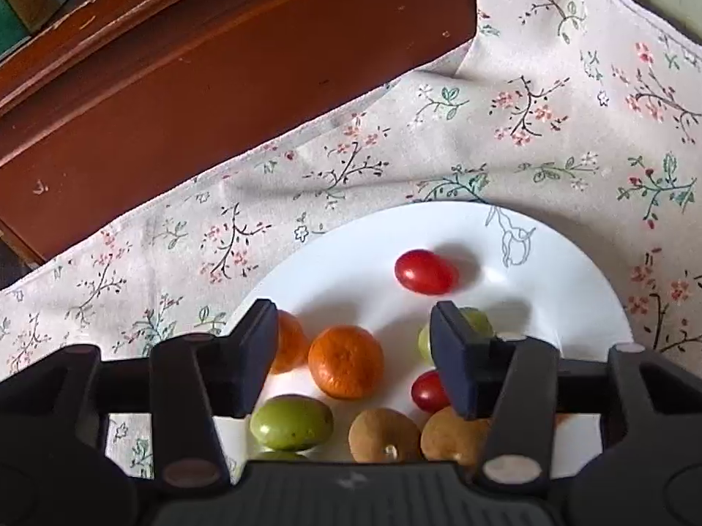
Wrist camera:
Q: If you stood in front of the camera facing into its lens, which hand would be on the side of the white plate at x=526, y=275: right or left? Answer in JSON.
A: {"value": "left"}
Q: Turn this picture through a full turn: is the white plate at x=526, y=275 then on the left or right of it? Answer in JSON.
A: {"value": "right"}
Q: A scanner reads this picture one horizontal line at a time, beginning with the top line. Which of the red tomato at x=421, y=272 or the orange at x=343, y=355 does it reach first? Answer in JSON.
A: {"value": "the red tomato"}
